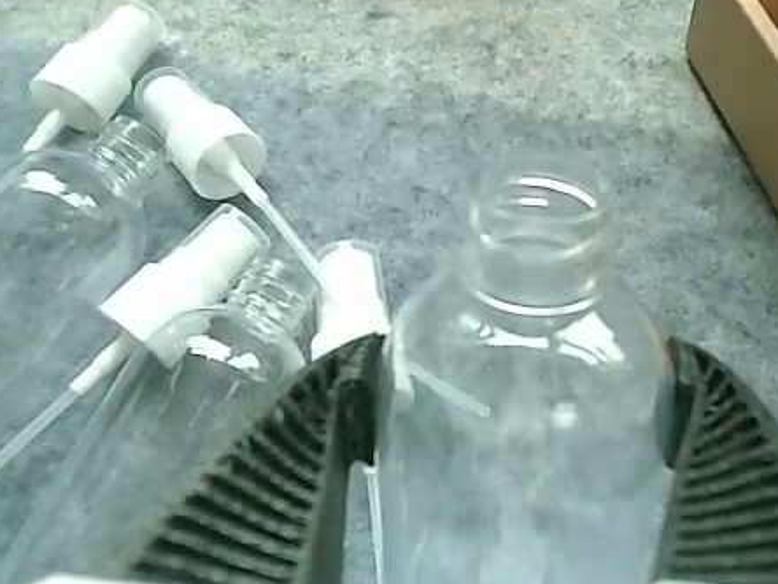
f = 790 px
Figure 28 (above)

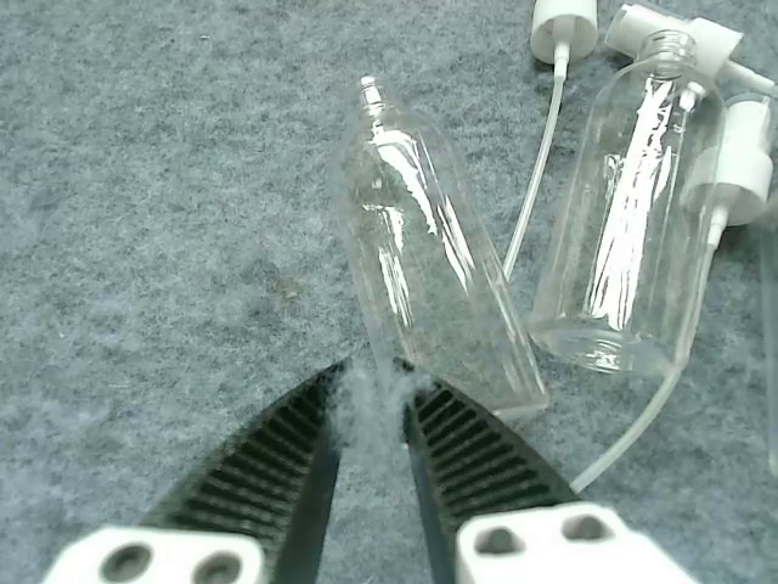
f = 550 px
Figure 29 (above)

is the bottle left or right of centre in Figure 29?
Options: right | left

right

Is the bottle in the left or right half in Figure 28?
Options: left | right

left

